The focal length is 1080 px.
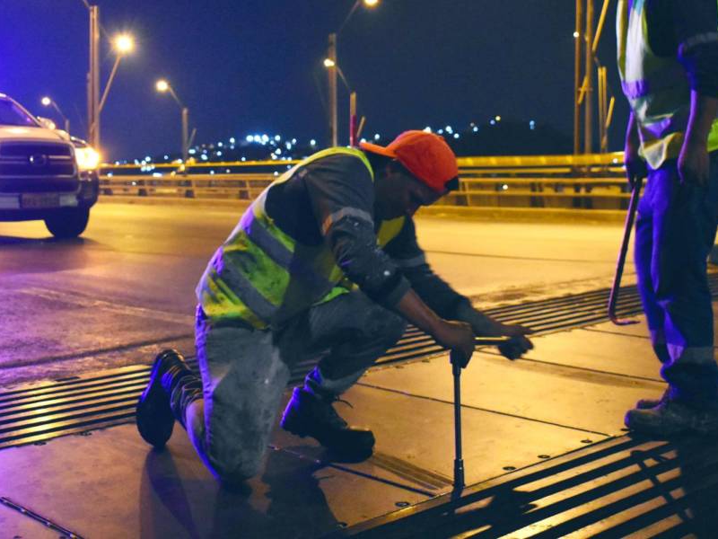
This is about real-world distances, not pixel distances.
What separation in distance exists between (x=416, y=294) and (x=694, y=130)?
46.7 inches

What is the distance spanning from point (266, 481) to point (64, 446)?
0.88 meters

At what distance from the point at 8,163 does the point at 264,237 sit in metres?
9.84

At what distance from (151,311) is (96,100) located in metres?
25.1

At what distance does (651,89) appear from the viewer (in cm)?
421

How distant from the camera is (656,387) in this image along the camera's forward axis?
489 centimetres

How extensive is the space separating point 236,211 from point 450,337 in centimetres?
2132

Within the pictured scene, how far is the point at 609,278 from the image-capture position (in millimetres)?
9472

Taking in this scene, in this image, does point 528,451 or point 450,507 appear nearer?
point 450,507

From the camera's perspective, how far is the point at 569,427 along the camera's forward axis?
13.8 ft

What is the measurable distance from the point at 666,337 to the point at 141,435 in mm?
2018

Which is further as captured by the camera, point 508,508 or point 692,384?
point 692,384

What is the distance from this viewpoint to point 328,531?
307cm

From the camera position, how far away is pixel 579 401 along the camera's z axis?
4649mm

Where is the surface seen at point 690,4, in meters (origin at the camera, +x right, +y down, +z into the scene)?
(1.19, -0.95, 3.90)

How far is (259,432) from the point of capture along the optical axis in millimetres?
3492

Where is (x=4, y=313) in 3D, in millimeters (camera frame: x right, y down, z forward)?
(-2413, 297, 7359)

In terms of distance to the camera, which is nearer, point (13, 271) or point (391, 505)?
point (391, 505)

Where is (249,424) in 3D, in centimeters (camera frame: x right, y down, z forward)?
(-35, 50, 348)

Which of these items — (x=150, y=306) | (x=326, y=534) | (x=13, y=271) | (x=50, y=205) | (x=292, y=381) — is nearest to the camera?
(x=326, y=534)

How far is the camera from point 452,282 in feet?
30.2

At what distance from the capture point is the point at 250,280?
364cm

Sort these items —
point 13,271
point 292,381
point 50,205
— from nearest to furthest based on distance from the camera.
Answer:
point 292,381 < point 13,271 < point 50,205
